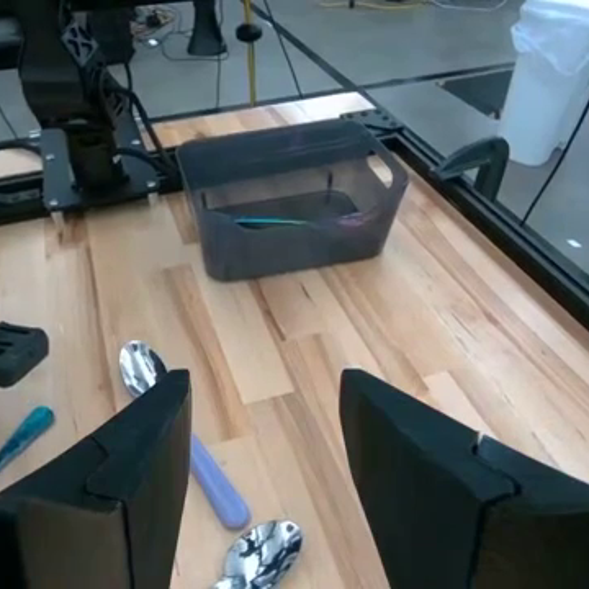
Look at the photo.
### Would a 120 millimetres advance of the TCP along its approach vector fall short of the lavender handle at (224, 499)?
Options: No | Yes
Yes

### Sideways move to line up with the lavender handle at (224, 499), please.
10 millimetres left.

### How far away from the fingertips is the silver spoon at (265, 550)?
Options: 231 millimetres | 108 millimetres
231 millimetres

### Report the lavender handle at (224, 499)'s offset above or below the gripper's aim line in the gripper's own frame.
Options: 184 millimetres up | 184 millimetres down
184 millimetres down

